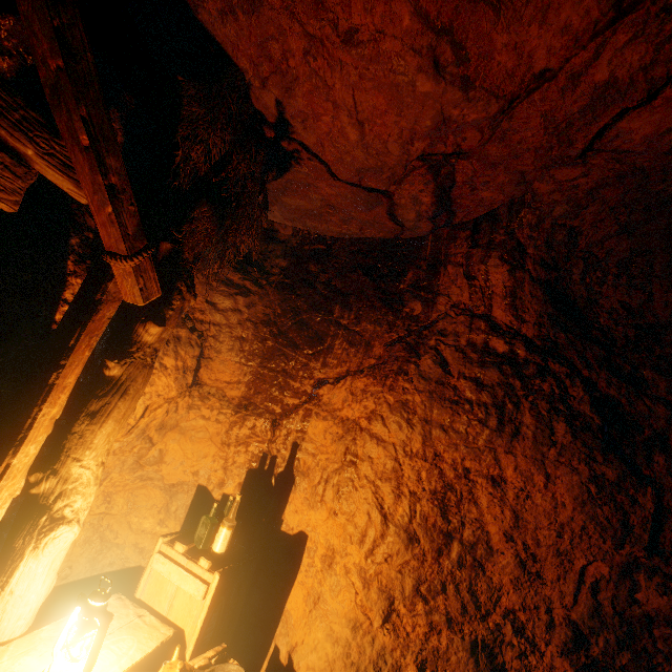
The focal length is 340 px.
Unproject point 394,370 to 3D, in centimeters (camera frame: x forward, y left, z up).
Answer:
(338, -59, -34)

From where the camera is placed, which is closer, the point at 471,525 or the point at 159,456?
the point at 471,525

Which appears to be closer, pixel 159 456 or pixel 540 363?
pixel 540 363

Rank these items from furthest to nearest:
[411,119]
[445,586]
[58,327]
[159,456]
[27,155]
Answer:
[159,456]
[445,586]
[411,119]
[58,327]
[27,155]

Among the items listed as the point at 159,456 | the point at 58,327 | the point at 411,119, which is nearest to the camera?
the point at 58,327

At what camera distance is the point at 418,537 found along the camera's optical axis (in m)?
2.85

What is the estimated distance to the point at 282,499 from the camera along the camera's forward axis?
11.5 ft

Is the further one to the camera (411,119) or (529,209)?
(529,209)

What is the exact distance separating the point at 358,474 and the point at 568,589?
1861 millimetres

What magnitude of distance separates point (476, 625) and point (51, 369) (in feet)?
11.6

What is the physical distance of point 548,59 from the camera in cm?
178

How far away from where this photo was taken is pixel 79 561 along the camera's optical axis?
10.5 feet

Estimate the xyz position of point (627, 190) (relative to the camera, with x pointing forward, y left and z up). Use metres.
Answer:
(2.45, -2.12, 1.06)

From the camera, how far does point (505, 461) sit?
290 cm

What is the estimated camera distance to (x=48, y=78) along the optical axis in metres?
1.52

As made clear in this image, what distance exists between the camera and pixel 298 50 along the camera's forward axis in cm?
217

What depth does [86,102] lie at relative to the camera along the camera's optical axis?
5.23ft

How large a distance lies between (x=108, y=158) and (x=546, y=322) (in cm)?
339

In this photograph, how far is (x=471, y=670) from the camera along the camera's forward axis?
2.57 m

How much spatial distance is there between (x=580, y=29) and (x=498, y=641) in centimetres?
402

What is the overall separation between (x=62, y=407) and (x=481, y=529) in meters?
3.29

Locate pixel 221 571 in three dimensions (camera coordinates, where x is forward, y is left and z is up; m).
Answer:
(2.55, 0.87, -1.79)

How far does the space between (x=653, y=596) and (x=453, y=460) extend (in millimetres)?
1716
